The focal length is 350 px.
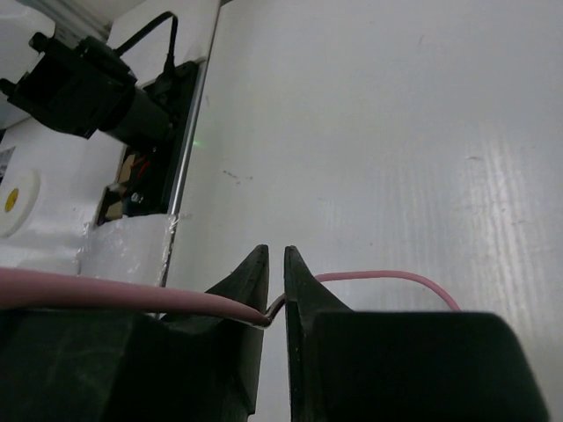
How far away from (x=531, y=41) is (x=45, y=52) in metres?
0.36

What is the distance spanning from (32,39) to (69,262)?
26.6cm

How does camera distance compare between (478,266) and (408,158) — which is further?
(408,158)

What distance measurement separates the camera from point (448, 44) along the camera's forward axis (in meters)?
0.26

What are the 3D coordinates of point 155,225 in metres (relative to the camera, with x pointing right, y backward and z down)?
(-0.140, -0.359, 0.018)

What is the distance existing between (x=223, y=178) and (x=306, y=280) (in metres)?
0.25

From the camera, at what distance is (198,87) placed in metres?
0.41

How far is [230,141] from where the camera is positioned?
0.35 meters

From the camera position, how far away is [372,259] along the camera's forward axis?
0.769 feet

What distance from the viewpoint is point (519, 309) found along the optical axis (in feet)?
0.60

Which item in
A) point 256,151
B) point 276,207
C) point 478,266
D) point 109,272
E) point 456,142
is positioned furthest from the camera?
point 109,272

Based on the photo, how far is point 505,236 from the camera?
0.20 metres

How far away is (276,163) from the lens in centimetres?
31.0

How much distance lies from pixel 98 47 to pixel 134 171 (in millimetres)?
145

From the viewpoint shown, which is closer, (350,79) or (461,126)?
(461,126)

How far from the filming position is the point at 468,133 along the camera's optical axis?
9.07 inches

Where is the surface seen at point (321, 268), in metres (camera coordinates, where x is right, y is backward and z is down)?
(0.023, -0.252, 0.044)
